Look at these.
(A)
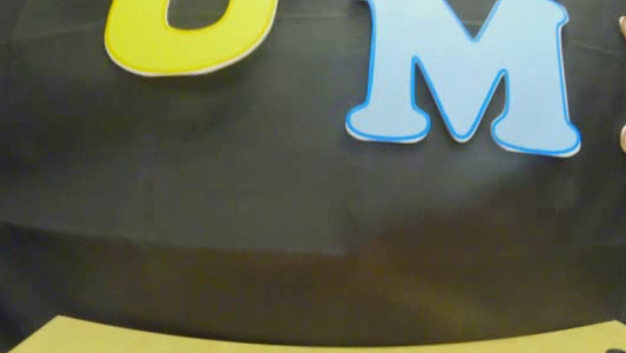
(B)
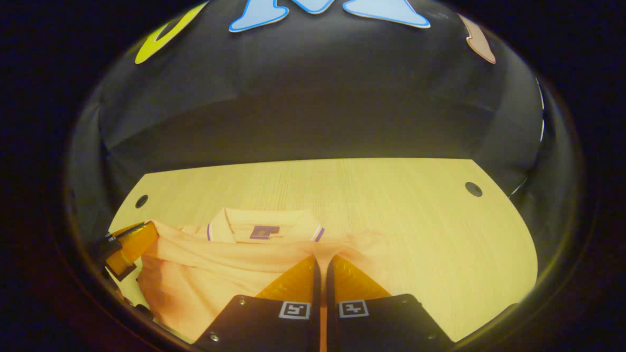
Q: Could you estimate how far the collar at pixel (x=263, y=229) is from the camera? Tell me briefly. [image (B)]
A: Depth: 8.4 in.
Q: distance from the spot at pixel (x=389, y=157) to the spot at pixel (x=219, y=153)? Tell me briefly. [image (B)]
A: Just about 15.2 in.
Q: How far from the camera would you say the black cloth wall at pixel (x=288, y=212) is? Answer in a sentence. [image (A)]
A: It's about 21.9 in away.
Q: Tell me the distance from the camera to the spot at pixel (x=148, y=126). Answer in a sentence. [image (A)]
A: It's about 21.7 in away.
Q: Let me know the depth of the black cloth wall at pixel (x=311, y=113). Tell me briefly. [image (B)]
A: Maybe 11.2 in.
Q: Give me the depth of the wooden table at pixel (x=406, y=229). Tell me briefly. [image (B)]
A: 8.1 in from the camera.
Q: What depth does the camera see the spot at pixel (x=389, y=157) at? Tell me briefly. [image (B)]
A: Estimated at 14.2 in.
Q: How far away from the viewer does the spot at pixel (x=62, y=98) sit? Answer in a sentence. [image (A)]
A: The spot at pixel (x=62, y=98) sits about 21.5 in away.
